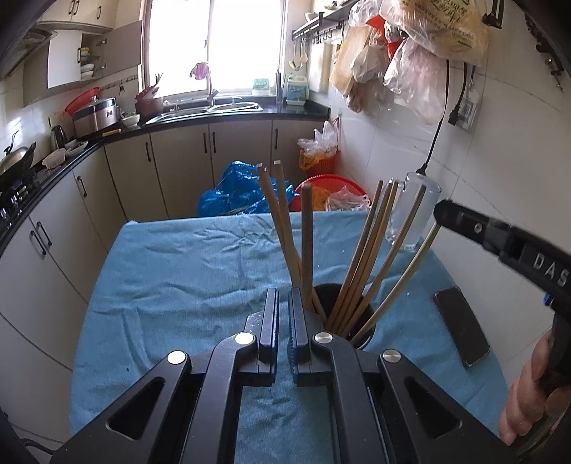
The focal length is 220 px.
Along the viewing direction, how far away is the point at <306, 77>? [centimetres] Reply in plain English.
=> In this image, the depth of the point at <306, 77> is roughly 131.5 centimetres.
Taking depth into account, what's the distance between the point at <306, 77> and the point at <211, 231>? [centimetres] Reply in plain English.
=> The distance from the point at <306, 77> to the point at <211, 231> is 151.5 centimetres.
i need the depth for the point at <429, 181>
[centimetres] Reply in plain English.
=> The estimated depth of the point at <429, 181> from the camera is 35.9 centimetres.
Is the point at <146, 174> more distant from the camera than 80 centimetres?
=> Yep
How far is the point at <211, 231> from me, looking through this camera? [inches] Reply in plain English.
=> The distance between the lens and the point at <211, 231> is 16.7 inches.
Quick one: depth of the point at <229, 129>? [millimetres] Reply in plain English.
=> In this image, the depth of the point at <229, 129> is roughly 1120 millimetres.
